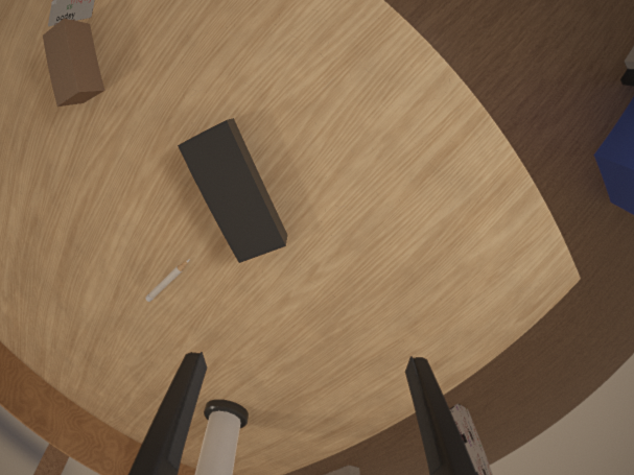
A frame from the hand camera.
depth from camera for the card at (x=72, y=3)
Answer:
224 millimeters, roughly.
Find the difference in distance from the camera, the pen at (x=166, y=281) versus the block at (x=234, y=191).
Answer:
Roughly 72 millimeters.
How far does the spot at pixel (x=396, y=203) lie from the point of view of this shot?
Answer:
Somewhere near 357 millimeters.
